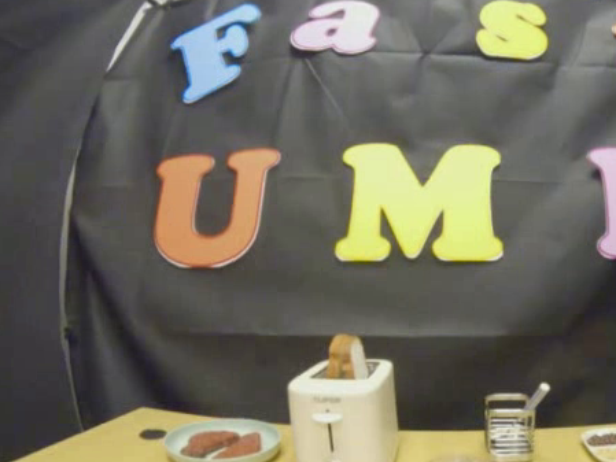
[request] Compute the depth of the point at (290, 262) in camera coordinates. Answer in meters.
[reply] 0.962m.
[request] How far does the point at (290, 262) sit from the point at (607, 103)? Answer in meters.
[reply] 0.859m.
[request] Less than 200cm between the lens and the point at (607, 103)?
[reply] Yes.
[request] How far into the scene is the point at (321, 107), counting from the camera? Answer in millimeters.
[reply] 1055mm.
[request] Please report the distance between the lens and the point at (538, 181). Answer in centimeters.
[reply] 87.5cm.
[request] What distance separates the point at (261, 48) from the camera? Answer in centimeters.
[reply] 117.1cm.
